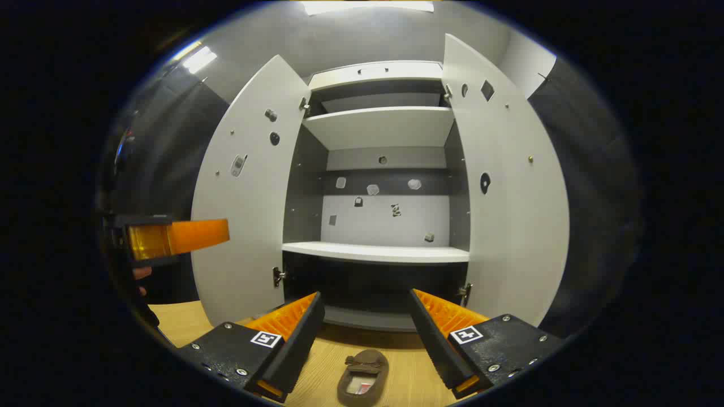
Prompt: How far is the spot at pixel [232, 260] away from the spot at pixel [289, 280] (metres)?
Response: Straight line: 0.25 m.

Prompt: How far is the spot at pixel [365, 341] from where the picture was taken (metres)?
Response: 0.40 m from the camera.

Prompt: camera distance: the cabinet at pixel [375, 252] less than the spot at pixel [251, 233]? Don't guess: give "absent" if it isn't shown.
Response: no

